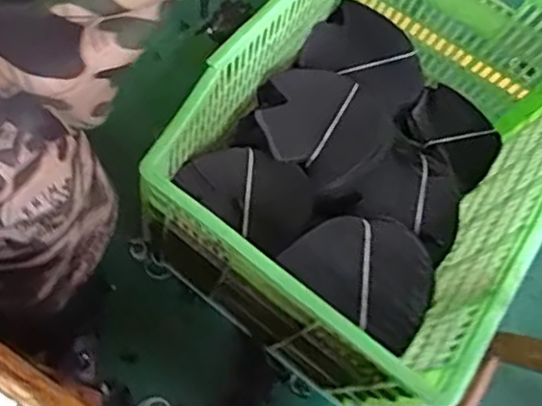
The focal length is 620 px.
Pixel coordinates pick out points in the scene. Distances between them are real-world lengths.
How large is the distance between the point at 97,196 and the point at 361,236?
543 millimetres

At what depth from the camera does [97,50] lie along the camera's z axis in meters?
0.309

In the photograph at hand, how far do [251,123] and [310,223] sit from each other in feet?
0.681

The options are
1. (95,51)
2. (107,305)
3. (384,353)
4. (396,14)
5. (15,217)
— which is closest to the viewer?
(95,51)

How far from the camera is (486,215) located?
3.728 ft

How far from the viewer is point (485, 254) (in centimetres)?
102.2

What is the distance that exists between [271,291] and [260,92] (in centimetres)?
39.1

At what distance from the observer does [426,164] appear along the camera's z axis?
4.031 feet

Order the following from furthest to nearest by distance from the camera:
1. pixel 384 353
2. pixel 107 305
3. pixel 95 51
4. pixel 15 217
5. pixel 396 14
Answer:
1. pixel 396 14
2. pixel 107 305
3. pixel 384 353
4. pixel 15 217
5. pixel 95 51

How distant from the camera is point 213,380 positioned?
3.786ft

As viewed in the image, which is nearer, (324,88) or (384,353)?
(384,353)

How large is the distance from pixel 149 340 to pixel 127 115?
42.7 centimetres

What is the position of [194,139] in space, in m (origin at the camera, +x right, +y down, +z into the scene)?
(-0.126, -0.102, 0.996)

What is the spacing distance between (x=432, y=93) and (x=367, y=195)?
316mm

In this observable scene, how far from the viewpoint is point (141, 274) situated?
118.3 cm

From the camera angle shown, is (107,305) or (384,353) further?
(107,305)

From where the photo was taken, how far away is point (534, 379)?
4.323ft

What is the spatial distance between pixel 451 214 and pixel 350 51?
35.4cm

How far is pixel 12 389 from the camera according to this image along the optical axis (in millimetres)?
383

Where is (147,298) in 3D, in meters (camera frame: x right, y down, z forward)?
(-0.234, 0.174, 1.172)

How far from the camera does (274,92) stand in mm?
1117

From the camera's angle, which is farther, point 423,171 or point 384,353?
point 423,171

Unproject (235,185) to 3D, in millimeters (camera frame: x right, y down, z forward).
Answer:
(-65, -32, 1053)
